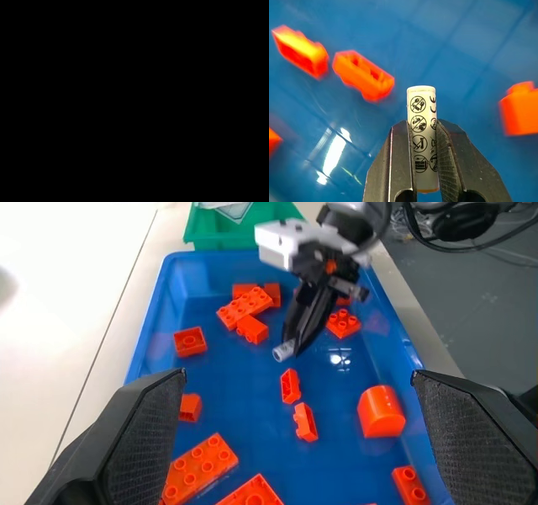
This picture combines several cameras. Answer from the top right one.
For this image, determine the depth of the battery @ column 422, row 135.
0.093 metres
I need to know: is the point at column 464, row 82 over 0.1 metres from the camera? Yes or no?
Yes
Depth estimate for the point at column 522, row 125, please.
0.120 metres
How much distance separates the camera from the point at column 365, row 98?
0.153 metres
